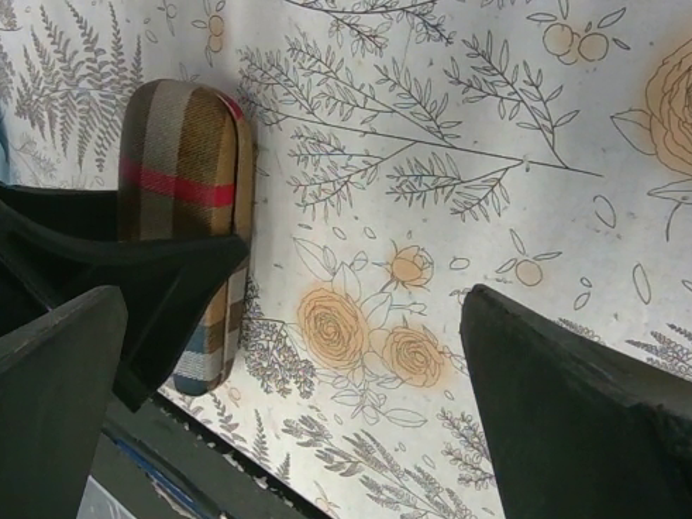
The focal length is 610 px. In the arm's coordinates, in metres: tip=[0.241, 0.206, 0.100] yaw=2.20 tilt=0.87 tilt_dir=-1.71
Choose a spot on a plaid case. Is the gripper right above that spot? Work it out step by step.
Plaid case: at (185, 168)
Spot straight below the gripper: (466, 205)
Offset right in the image ≈ -0.111 m
Offset up in the image ≈ 0.003 m
Image right, in the arm's axes = (cos(yaw), sin(yaw)) = (cos(2.20), sin(2.20)) = (-0.589, 0.808)
Image up, in the arm's axes = (-sin(yaw), cos(yaw)) = (-0.808, -0.589)
Move = offset right × image right + offset up × image up = -0.111 × (-0.589, 0.808) + 0.003 × (-0.808, -0.589) = (0.063, -0.091) m
Target = tip + move = (0.241, 0.206) + (0.063, -0.091) = (0.304, 0.115) m
Length of the move = √(0.063² + (-0.091)²) = 0.111 m
Lined up (within 0.02 m)? 0.111 ≥ 0.02, so no
